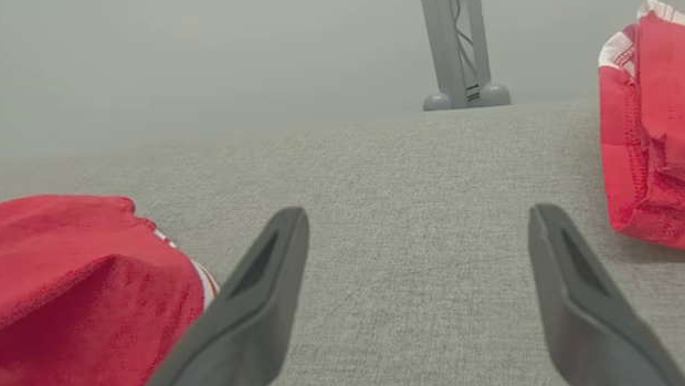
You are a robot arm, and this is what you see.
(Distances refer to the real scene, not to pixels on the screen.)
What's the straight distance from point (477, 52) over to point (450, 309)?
Straight line: 52.1 cm.
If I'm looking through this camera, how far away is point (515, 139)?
Estimated at 33.7 cm.
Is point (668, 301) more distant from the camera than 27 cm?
no
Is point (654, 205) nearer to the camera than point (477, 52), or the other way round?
Pretty sure it's point (654, 205).
